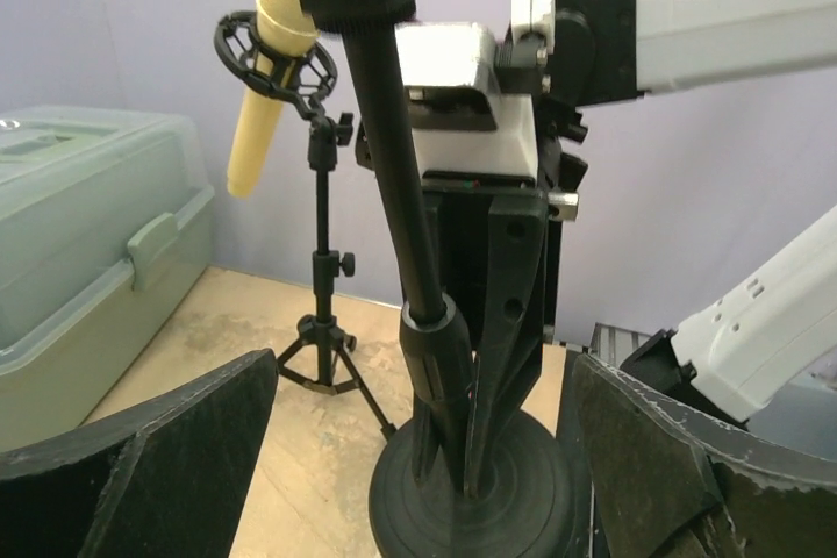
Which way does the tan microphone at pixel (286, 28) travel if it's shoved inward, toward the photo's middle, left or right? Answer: right
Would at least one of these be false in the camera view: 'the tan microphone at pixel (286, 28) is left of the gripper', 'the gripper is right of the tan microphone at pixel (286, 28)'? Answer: no
